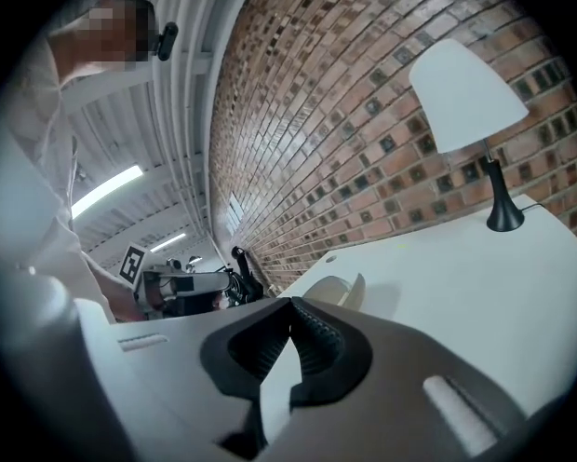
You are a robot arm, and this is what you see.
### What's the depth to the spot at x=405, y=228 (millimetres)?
I'd estimate 390 mm.

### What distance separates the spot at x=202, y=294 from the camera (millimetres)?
Estimated at 170 mm.

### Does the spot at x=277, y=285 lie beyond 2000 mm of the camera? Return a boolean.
false

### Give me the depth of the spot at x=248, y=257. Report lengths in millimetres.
2206 mm.

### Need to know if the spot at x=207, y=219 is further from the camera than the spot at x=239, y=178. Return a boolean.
true

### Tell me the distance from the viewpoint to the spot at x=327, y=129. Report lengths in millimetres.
Around 444 mm.

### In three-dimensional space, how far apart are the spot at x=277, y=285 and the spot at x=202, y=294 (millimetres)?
About 1609 mm apart.

